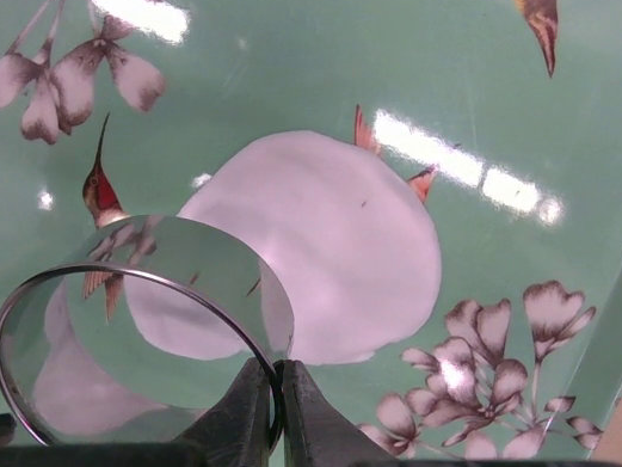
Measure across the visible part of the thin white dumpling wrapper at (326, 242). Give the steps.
Real span ≈ 10.2 cm
Opposite edges: (249, 143), (403, 339)
Span in pixels = sqrt((403 - 249)^2 + (339 - 143)^2) = 249 px
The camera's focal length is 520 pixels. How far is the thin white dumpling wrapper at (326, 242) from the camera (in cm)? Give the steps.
Distance = focal length * real span / span in pixels = 520 * 10.2 / 249 = 21.3 cm
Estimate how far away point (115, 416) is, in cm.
18.0
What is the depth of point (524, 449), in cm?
23.6
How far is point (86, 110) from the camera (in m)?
0.205
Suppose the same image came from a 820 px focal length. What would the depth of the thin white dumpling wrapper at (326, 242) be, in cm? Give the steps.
Distance = focal length * real span / span in pixels = 820 * 10.2 / 249 = 33.6 cm
